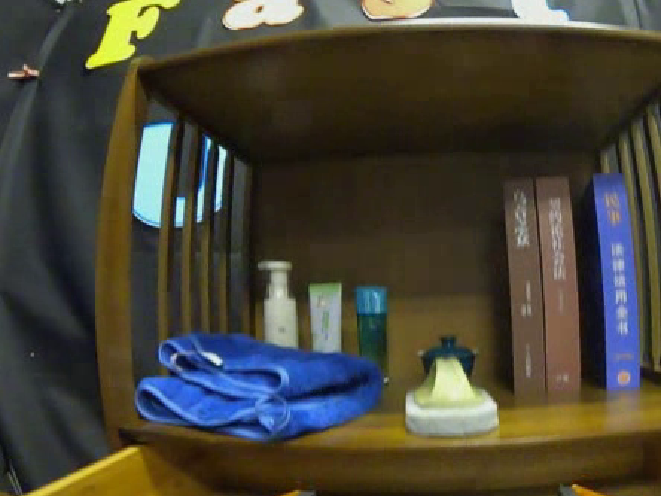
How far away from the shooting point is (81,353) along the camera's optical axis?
1111 millimetres

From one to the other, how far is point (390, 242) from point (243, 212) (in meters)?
0.226

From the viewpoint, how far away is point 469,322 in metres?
0.649

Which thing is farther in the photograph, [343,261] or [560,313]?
[343,261]

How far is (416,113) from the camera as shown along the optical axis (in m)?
0.566

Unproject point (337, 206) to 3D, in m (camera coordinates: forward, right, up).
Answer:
(0.723, 0.008, 0.071)

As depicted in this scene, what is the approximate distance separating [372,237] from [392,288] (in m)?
0.089

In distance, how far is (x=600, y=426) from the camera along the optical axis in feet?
1.003

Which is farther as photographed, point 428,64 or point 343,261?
point 343,261

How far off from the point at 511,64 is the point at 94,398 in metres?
1.208

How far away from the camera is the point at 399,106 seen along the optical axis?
0.547m

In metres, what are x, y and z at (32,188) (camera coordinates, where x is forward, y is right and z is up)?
(1.208, -0.876, 0.219)

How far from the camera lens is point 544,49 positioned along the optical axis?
1.284 feet

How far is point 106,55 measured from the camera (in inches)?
50.98

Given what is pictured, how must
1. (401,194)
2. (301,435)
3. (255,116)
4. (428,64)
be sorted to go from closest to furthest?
(301,435) → (428,64) → (255,116) → (401,194)

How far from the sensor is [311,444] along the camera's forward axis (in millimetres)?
333

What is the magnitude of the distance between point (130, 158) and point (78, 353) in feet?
2.997

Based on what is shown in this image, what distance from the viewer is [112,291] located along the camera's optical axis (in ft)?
1.304

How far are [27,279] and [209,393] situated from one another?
3.483 feet

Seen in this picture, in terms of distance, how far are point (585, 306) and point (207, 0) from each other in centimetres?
143.0

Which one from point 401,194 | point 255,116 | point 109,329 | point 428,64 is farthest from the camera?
point 401,194

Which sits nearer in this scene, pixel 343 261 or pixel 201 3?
pixel 343 261

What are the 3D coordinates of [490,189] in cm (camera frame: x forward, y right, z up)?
(67.8, 22.8, 10.0)
